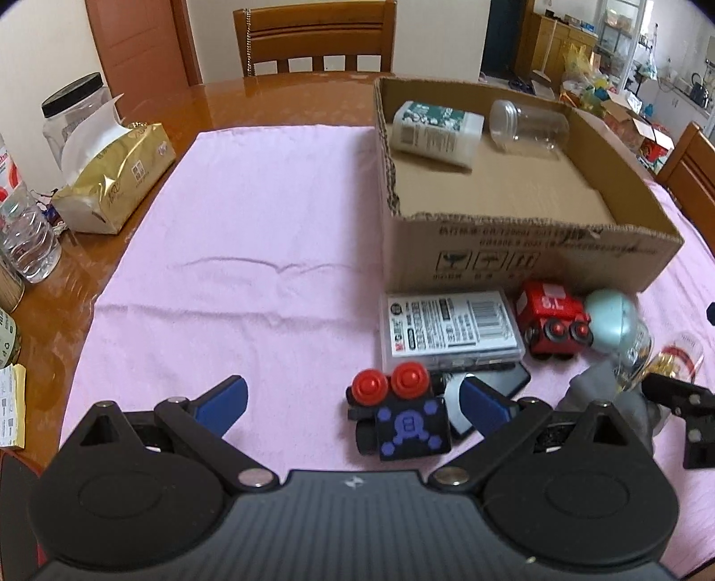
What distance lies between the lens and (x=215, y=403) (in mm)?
111

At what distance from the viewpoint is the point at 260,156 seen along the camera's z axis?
12.90 inches

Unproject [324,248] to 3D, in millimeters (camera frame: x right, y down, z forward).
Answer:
(-22, -40, 250)

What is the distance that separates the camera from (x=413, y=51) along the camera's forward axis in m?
1.55

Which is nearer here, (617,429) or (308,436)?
(617,429)

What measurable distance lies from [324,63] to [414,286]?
2.442 ft

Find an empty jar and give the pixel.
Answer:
(529, 128)

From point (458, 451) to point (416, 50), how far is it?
2114 millimetres

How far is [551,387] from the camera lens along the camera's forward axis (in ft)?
0.61

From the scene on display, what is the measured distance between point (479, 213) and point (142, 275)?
28.5cm

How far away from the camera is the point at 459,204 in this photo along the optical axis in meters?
0.26

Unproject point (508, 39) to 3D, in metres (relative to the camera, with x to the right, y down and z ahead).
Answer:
(1.732, -2.921, 2.552)

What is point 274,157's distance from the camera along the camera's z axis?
0.33 m

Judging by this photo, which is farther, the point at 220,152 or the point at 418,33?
the point at 418,33

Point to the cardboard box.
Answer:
(527,255)

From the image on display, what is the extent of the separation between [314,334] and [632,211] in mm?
309

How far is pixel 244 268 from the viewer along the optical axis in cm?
24.0

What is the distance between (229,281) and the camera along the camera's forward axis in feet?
0.77

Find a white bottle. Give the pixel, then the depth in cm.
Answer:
(435, 130), 26.3 cm

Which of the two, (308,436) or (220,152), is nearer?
(308,436)
